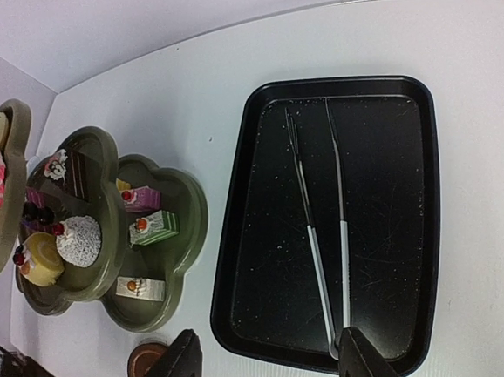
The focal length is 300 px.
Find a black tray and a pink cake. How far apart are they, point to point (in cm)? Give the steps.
Black tray: pixel (267, 313), depth ≈ 32.7 cm
Pink cake: pixel (143, 199), depth ≈ 39.2 cm
Gap in the image plane ≈ 21.6 cm
Depth gap = 39.2 - 32.7 = 6.5 cm
Total distance = √(gap in the image plane² + depth gap²) = √(21.6² + 6.5²) = 22.6 cm
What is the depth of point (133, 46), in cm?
56.0
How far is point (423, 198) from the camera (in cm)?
30.3
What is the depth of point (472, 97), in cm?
31.2
